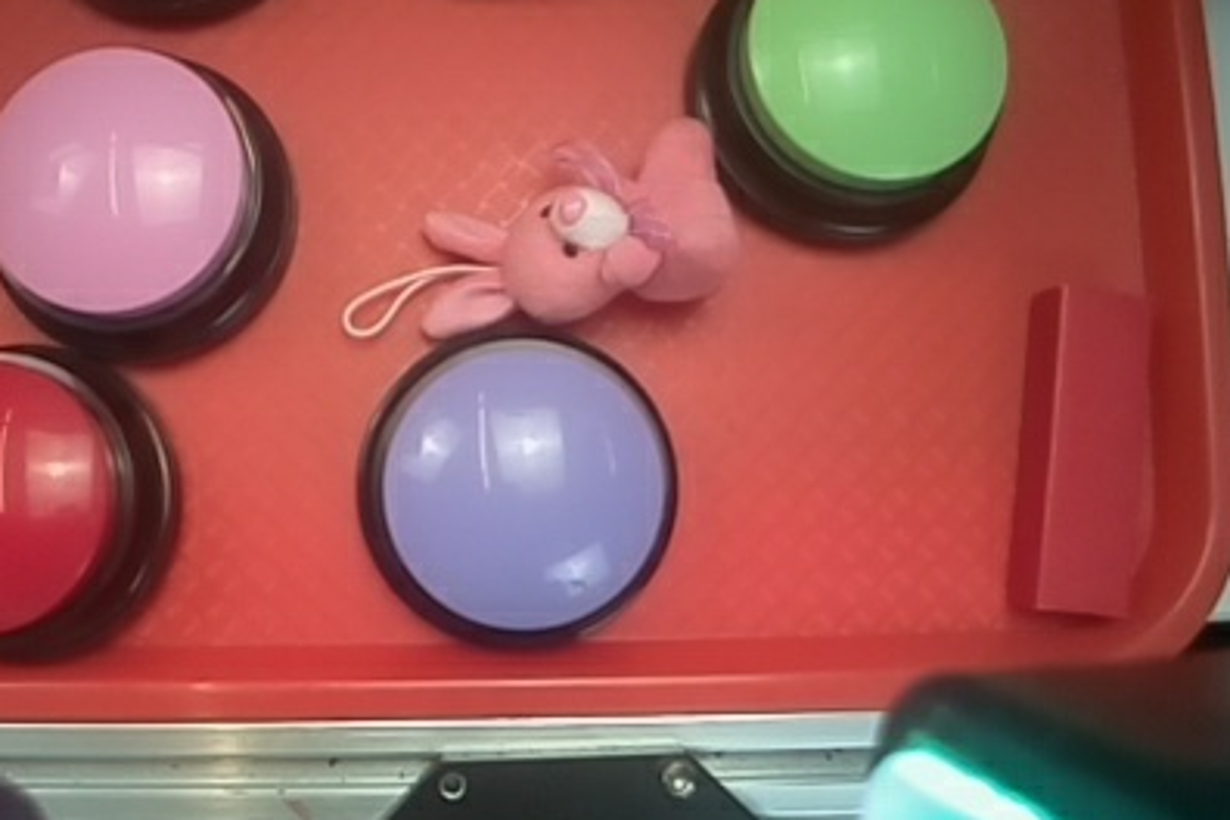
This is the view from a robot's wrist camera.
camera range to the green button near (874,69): 26.0 centimeters
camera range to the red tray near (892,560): 29.2 centimeters
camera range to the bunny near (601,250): 26.1 centimeters
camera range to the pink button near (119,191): 26.3 centimeters
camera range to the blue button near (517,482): 25.7 centimeters
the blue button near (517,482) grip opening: 8.2 centimeters
